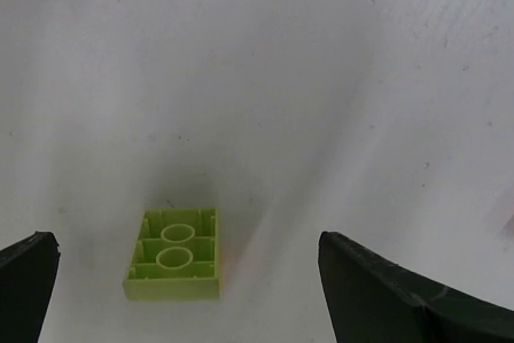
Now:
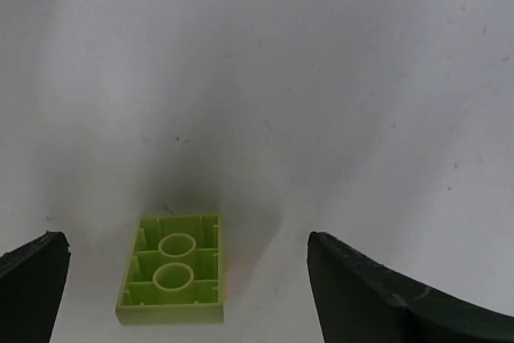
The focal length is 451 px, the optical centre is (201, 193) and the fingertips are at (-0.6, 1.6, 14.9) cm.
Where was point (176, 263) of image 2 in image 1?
[176, 247]
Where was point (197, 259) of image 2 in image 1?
[196, 245]
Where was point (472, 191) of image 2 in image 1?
[444, 188]
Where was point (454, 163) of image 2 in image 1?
[427, 162]
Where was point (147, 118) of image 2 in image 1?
[152, 119]
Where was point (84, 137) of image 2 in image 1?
[95, 135]
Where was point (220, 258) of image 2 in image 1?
[217, 245]
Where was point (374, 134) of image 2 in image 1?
[355, 135]
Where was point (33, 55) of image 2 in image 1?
[54, 61]
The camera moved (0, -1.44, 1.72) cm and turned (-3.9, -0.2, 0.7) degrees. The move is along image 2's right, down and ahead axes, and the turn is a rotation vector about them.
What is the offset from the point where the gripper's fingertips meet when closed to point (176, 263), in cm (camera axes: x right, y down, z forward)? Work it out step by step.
In image 1: (176, 247)
Lens distortion: small
Corrected for the turn = (176, 247) rotated by (3.9, 0.2, -0.7) degrees = (178, 216)
Shift in y = 216 - 263 = -47 px
Pixels from centre = 216 - 193 = 23 px
Depth = (focal length * move down - pixels from centre * move ahead) / shift = (451 * (-1.44) - 23 * 1.72) / (-47) = (-649.44 - 39.56) / (-47) = -689 / (-47) = 14.7 cm
Right of the camera = (x - centre x) * depth / focal length = (176 - 201) * 14.7 / 451 = -0.8 cm
Down from the camera = (y - centre y) * depth / focal length = (263 - 193) * 14.7 / 451 = 2.3 cm
From the fingertips = (right, down, depth) - fingertips = (-0.8, 2.3, 14.7) - (-0.6, 1.6, 14.9) = (-0.2, 0.7, -0.2) cm
Between the fingers? yes
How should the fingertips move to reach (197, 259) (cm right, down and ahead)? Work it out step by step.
In image 1: (196, 245)
Lens distortion: small
Corrected for the turn = (196, 245) rotated by (3.9, 0.2, -0.7) degrees = (198, 214)
Shift in y = 214 - 259 = -45 px
Pixels from centre = 214 - 193 = 21 px
Depth = (focal length * move down - pixels from centre * move ahead) / shift = (451 * (-1.44) - 21 * 1.72) / (-45) = (-649.44 - 36.12) / (-45) = -685.56 / (-45) = 15.2 cm
Right of the camera = (x - centre x) * depth / focal length = (197 - 201) * 15.2 / 451 = -0.1 cm
Down from the camera = (y - centre y) * depth / focal length = (259 - 193) * 15.2 / 451 = 2.2 cm
From the fingertips = (right, down, depth) - fingertips = (-0.1, 2.2, 15.2) - (-0.6, 1.6, 14.9) = (0.5, 0.6, 0.3) cm
Between the fingers? yes
